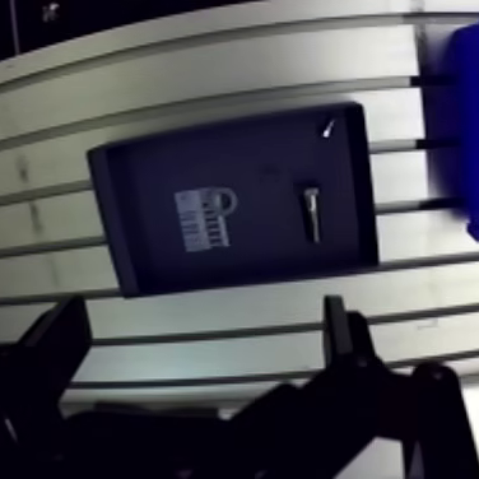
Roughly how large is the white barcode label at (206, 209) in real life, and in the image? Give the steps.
True size ≈ 4.9 cm
Endpoints: (203, 188), (213, 247)
Size in pixels = sqrt((213 - 203)^2 + (247 - 188)^2) = 60 px
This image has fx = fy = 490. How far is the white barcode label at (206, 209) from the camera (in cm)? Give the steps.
Distance from the camera = focal length * true size / size in pixels = 490 * 4.9 / 60 = 40.0 cm
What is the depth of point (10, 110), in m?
0.361
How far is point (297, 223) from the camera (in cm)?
38.7
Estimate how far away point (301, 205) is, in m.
0.379
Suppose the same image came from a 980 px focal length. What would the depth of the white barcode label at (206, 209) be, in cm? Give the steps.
Distance from the camera = focal length * true size / size in pixels = 980 * 4.9 / 60 = 80.0 cm
